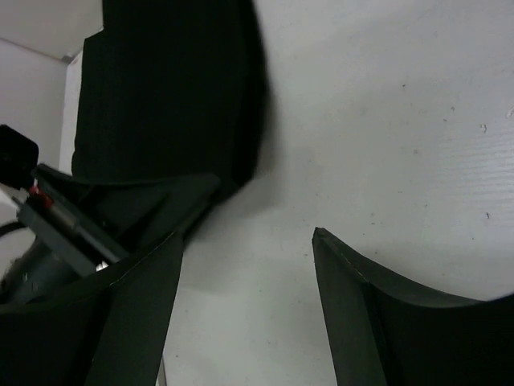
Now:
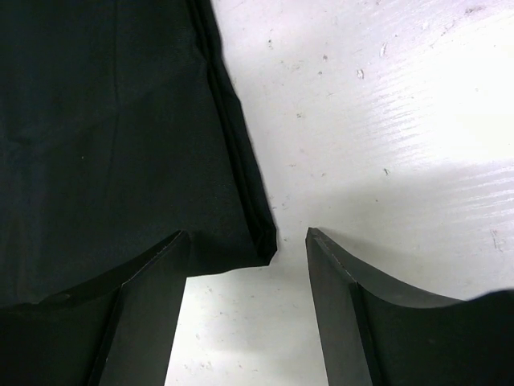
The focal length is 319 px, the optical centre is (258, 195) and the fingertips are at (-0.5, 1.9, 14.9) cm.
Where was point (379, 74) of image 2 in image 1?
[502, 132]
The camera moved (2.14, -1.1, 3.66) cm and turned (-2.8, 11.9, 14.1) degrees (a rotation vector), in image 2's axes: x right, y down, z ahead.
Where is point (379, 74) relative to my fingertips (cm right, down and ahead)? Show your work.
Same point in image 1: (502, 132)
Lens distortion: small, but the parallax is too slight for a reliable depth
Estimated depth: about 13.2 cm
Right of the camera = (x - centre x) * depth / focal length = (379 - 258) * 13.2 / 319 = 5.0 cm
Down from the camera = (y - centre y) * depth / focal length = (74 - 195) * 13.2 / 319 = -5.0 cm
Offset = (right, down, depth) - fingertips = (5.0, -5.0, 13.2) - (-0.5, 1.9, 14.9) = (5.5, -6.9, -1.7) cm
Between the fingers? no
